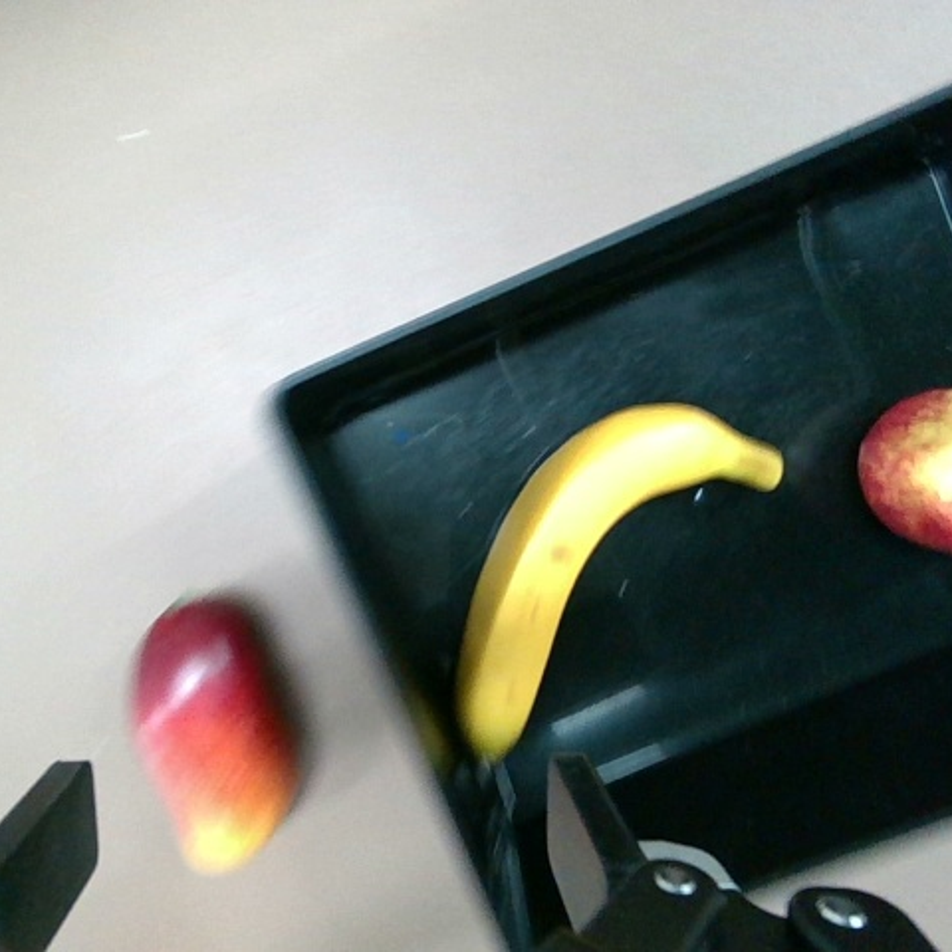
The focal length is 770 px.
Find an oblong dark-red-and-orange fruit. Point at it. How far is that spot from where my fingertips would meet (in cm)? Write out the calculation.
Where the fingertips would meet: pixel (326, 775), depth: about 16.4 cm
Oblong dark-red-and-orange fruit: pixel (213, 736), depth: about 32.1 cm
Forward = object depth - fingertip depth = 32.1 - 16.4 = 15.7 cm
Right of the fingertips: about -5.7 cm
Down from the fingertips: about 4.3 cm
Straight-line distance = sqrt(forward^2 + right^2 + down^2) = sqrt(15.7^2 + (-5.7)^2 + 4.3^2) = 17.2 cm
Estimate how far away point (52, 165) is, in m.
0.359
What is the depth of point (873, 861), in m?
0.376
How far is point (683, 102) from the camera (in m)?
0.348
